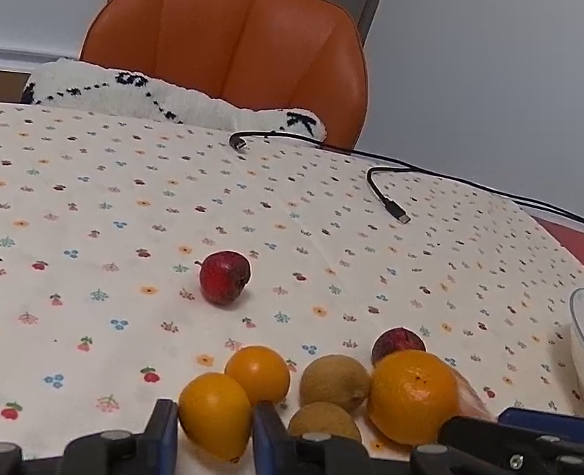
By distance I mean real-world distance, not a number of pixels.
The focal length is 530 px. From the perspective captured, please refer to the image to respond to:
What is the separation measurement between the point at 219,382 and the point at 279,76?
2.623ft

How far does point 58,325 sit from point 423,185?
45.4 centimetres

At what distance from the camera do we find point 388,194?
49.6 centimetres

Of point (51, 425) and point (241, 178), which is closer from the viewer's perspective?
point (51, 425)

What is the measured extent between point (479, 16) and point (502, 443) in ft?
4.733

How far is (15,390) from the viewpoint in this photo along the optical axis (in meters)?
0.160

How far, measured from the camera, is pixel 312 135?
82.4 cm

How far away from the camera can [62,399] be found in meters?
0.166

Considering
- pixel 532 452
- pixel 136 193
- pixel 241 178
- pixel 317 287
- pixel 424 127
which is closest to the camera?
pixel 532 452

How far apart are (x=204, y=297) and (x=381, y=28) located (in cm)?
170.4

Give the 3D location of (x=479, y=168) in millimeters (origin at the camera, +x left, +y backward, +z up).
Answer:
(-498, -1330, 186)

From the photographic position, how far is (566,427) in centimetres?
19.2

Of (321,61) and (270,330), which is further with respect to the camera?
(321,61)

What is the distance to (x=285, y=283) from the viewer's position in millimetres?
289

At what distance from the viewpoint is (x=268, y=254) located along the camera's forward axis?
309mm

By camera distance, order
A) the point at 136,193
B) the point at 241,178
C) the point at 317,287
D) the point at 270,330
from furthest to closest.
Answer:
the point at 241,178 > the point at 136,193 > the point at 317,287 > the point at 270,330

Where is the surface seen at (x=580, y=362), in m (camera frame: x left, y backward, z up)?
(-0.178, -0.281, -0.070)

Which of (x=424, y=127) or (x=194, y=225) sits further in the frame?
(x=424, y=127)

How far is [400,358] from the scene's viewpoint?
0.209m

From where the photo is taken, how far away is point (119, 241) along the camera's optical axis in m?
0.267

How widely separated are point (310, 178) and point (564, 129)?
0.915 m

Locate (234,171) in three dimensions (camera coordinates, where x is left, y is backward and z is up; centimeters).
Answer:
(4.4, -40.9, 5.1)

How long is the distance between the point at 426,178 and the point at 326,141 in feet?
0.897
